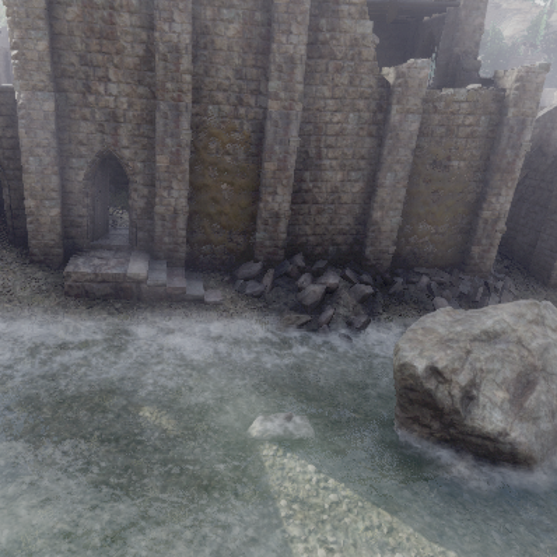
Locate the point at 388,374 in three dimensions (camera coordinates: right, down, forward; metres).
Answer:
(3.67, 3.24, 16.19)

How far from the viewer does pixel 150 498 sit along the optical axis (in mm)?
10164

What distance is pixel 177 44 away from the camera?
1531 centimetres

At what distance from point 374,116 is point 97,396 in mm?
14751

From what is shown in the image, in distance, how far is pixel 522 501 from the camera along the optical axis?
1229 centimetres

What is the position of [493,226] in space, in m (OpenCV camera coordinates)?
(9.48, -2.44, 21.26)

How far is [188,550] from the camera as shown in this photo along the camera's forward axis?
366 inches

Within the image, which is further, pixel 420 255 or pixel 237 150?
pixel 420 255

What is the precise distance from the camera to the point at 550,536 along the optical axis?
1146 cm

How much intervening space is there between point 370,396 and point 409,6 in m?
19.3

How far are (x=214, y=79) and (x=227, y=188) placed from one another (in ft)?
13.9

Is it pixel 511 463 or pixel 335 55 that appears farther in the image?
pixel 335 55

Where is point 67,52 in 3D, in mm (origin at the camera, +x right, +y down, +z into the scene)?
(-7601, -8155, 14924)

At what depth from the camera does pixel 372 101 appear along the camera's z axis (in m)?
18.2

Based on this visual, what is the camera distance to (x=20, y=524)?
899 cm

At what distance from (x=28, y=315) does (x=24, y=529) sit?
26.1 ft

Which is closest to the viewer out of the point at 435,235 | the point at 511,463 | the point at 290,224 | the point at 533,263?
the point at 511,463

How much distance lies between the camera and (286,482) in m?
11.4

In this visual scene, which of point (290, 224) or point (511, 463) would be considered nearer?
point (511, 463)

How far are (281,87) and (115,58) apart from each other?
626 centimetres

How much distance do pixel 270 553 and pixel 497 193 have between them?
57.1 ft

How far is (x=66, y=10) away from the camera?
1442 cm

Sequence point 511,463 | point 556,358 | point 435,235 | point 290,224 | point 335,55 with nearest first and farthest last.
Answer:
point 511,463
point 556,358
point 335,55
point 290,224
point 435,235
